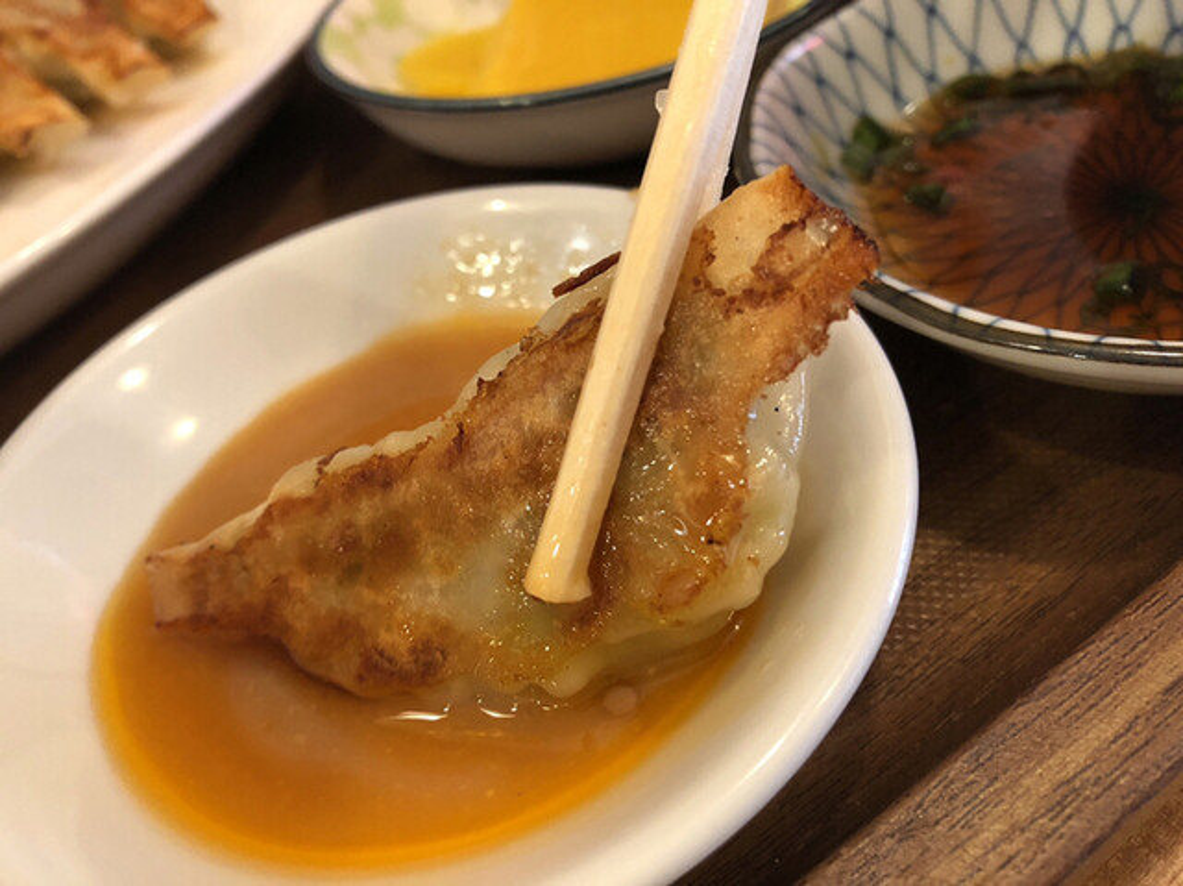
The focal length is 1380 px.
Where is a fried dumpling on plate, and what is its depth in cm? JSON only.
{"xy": [492, 470], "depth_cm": 14.7}
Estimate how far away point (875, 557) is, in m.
0.136
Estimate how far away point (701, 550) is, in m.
0.139
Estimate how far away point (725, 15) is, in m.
0.132
